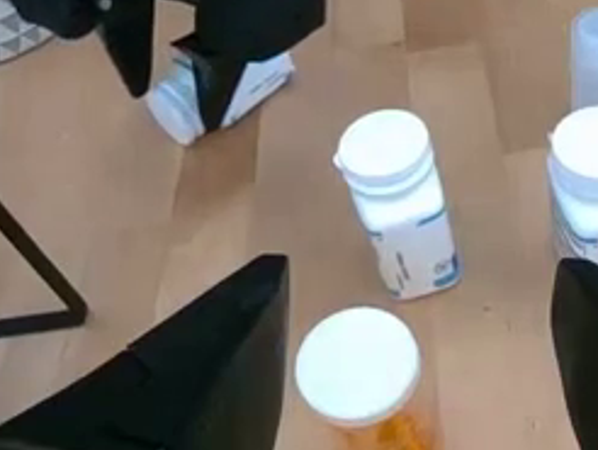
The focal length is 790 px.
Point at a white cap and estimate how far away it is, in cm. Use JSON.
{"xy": [356, 363], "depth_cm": 28.6}
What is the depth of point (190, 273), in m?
0.421
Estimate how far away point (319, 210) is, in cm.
43.1
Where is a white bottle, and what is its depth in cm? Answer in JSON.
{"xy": [382, 161], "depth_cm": 32.7}
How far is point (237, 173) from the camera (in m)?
0.466
